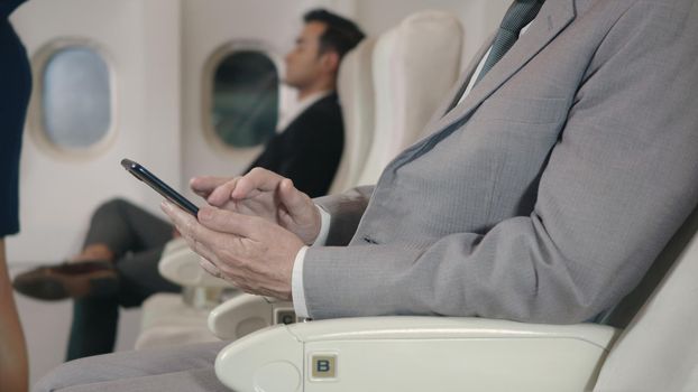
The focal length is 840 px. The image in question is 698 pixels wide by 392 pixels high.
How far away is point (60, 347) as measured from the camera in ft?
11.6

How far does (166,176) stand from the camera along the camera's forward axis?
394 cm

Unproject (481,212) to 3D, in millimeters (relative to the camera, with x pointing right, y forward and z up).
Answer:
(161, 1014, -20)

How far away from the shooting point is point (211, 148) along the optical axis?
4.11 metres

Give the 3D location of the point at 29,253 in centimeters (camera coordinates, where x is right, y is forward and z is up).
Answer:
(-149, 392, -27)

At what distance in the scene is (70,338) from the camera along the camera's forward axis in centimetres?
334

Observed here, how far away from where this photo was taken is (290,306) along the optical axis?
1.31 meters

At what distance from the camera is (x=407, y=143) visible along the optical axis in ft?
7.04

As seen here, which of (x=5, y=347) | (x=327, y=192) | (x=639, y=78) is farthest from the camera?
(x=327, y=192)

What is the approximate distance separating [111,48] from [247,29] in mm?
641

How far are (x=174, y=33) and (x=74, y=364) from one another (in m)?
2.95

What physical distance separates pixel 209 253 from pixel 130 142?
3.06 meters

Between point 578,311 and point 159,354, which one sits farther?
point 159,354

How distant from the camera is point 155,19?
3818 mm

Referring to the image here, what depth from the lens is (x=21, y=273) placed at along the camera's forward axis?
3.75 metres

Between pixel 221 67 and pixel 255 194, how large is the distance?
3029 mm

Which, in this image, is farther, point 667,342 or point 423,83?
point 423,83

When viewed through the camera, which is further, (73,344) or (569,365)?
(73,344)

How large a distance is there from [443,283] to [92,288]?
2.92 m

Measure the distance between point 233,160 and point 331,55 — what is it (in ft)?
3.01

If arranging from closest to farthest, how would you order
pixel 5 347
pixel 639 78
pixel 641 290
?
pixel 639 78 < pixel 641 290 < pixel 5 347

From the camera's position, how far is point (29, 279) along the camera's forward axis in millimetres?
3736

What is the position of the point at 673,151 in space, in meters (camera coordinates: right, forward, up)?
(0.34, 0.87, 0.05)
